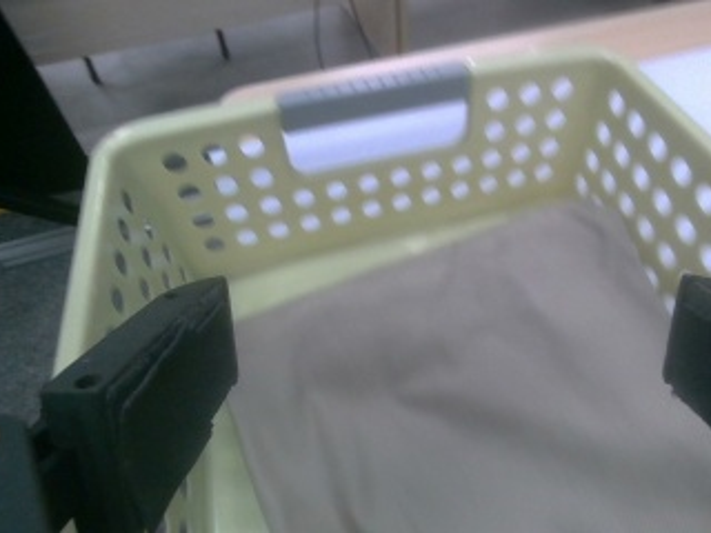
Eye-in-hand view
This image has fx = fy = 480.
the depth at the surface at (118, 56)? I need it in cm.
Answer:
162.0
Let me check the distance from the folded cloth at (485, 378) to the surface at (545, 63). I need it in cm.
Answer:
13.1
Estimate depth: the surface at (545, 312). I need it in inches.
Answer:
7.2
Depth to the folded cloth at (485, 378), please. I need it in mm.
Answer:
174
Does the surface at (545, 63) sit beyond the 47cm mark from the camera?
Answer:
No
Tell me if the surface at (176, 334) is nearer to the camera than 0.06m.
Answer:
No
